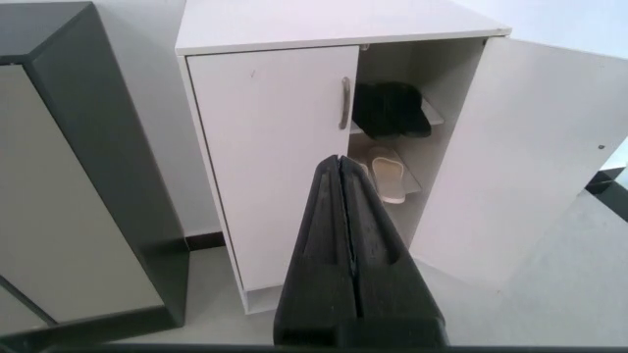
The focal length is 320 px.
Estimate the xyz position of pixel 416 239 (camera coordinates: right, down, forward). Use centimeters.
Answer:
(28.3, 16.2, 87.2)

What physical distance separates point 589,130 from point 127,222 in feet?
2.73

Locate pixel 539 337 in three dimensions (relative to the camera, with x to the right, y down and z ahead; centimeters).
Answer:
(67.1, 46.6, 95.0)

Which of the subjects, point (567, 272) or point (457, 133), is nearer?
point (457, 133)

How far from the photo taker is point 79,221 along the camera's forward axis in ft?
1.90

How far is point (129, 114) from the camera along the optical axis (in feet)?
2.32

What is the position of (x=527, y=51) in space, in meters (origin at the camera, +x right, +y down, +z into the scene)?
(0.337, -0.198, 0.505)

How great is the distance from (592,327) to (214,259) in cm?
118.9

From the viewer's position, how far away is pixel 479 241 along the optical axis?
2.529ft

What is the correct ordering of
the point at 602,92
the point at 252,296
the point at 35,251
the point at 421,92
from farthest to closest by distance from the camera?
1. the point at 252,296
2. the point at 421,92
3. the point at 35,251
4. the point at 602,92

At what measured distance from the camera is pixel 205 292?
3.304 ft

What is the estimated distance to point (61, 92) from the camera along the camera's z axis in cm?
46.1

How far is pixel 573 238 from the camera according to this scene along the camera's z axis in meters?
1.18

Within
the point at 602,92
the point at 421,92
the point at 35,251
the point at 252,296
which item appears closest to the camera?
the point at 602,92

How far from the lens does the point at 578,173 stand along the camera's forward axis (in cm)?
56.9

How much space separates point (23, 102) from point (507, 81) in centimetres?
71.7

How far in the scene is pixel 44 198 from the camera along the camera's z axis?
0.53 metres

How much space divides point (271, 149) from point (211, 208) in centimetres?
52.3

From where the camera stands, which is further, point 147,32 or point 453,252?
point 453,252

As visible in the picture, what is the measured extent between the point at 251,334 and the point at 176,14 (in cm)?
82.1

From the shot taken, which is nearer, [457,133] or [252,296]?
[457,133]

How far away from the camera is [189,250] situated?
110.4 centimetres

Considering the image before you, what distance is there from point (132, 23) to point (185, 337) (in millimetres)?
793
